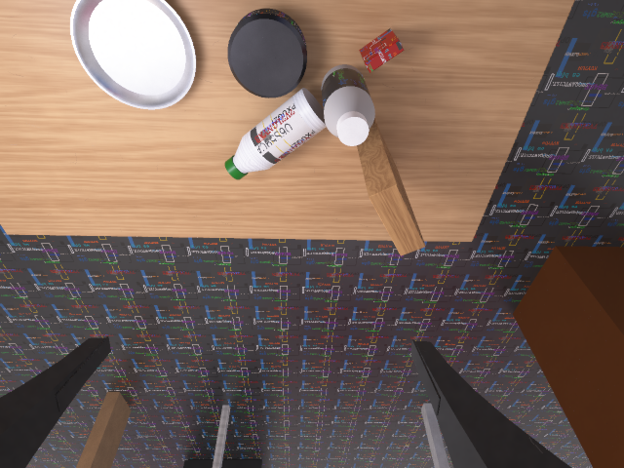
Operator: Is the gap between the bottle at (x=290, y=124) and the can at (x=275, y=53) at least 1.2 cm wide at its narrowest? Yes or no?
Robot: no
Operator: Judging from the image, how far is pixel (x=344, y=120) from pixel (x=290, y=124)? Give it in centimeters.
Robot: about 9.7 cm
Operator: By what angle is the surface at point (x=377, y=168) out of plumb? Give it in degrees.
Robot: about 0 deg
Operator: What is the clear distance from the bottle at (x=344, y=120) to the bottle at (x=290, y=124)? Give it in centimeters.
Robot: about 0.8 cm
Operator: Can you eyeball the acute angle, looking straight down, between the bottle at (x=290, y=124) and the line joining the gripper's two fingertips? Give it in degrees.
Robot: about 39 deg
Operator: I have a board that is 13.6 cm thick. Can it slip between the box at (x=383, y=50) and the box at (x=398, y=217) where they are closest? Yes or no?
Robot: no
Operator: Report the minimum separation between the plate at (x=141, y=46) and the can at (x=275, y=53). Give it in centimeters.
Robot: about 3.9 cm
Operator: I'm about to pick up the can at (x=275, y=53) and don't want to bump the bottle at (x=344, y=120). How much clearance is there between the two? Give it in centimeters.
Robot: about 2.6 cm
